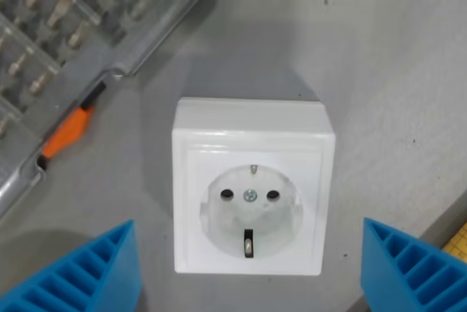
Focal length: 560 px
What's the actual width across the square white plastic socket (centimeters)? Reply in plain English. Roughly 6.0 centimeters.
